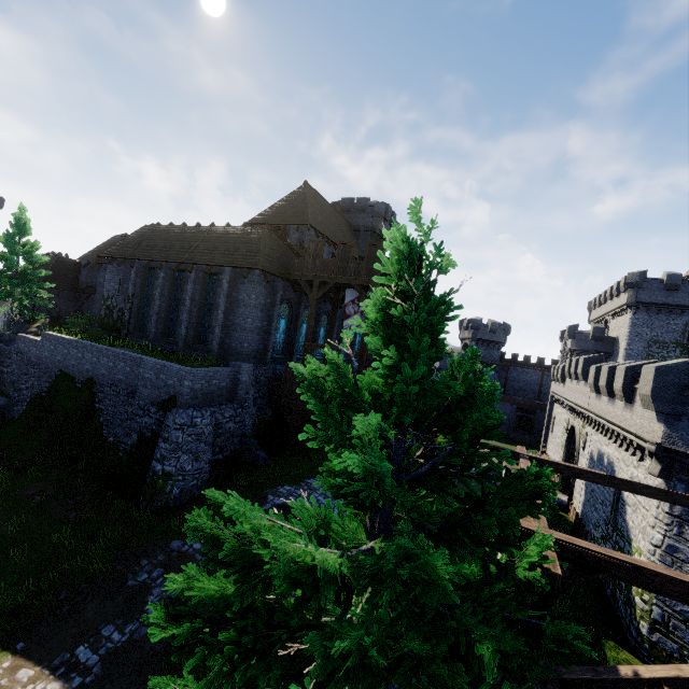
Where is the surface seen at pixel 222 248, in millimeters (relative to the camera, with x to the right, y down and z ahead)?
(-8080, -6372, 22781)

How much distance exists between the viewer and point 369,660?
1.97m

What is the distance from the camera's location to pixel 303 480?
17.2 metres

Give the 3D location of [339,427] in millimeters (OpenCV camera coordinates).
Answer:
(-48, 832, 3434)

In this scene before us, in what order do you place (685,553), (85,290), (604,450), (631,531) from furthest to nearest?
(85,290) → (604,450) → (631,531) → (685,553)

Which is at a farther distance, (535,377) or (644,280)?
(535,377)

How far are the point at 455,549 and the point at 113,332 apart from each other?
29.9 m

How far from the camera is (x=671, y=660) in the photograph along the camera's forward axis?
12.9 m

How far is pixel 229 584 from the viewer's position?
12.4 feet

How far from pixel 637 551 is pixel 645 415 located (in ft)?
19.5

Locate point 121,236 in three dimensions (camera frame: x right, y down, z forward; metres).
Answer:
(-22.05, -10.68, 34.00)

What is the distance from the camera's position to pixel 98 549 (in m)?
12.9

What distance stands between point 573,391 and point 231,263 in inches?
1187

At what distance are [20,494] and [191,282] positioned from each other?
45.1 feet

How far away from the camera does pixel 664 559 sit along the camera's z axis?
13.5m

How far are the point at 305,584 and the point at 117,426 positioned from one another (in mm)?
19218

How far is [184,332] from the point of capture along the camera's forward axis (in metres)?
22.8

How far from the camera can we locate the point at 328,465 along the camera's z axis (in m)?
4.99

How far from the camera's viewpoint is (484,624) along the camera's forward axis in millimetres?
2543

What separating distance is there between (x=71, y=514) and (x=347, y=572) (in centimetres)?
1709

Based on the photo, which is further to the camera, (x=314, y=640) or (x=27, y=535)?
(x=27, y=535)

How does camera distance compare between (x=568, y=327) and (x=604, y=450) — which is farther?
(x=568, y=327)

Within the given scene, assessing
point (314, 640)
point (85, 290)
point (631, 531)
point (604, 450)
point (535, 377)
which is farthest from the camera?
point (535, 377)
